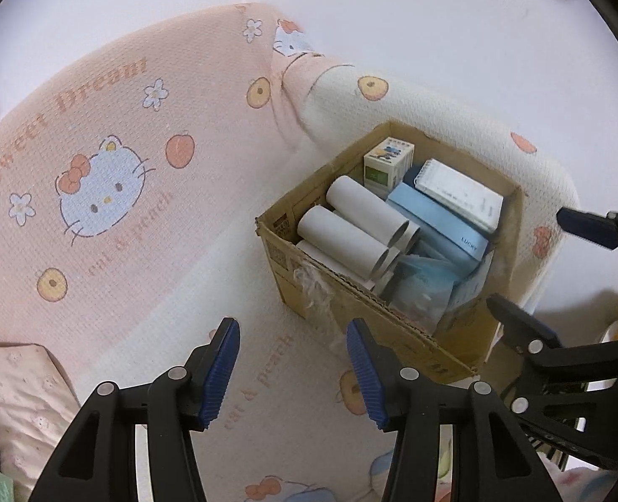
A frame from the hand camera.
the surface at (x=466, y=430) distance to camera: 6 cm
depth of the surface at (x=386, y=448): 27 cm
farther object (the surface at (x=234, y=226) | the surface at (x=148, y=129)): the surface at (x=234, y=226)
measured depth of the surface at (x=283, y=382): 34 cm
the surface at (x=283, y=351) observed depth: 37 cm
